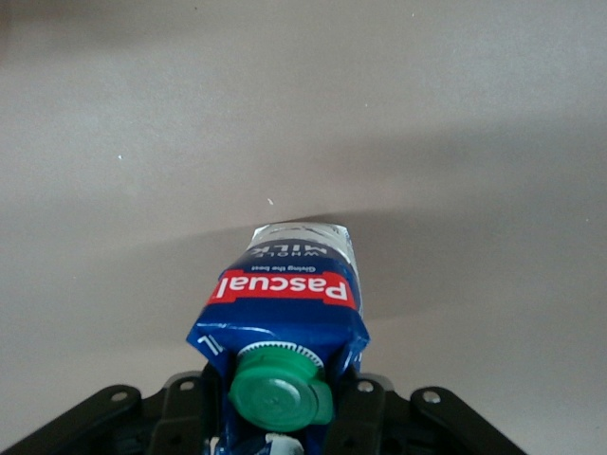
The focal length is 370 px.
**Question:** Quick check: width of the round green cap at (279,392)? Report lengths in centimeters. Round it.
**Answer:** Close to 3 centimeters.

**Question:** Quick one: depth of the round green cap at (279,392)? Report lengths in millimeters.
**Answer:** Maybe 118 millimeters.

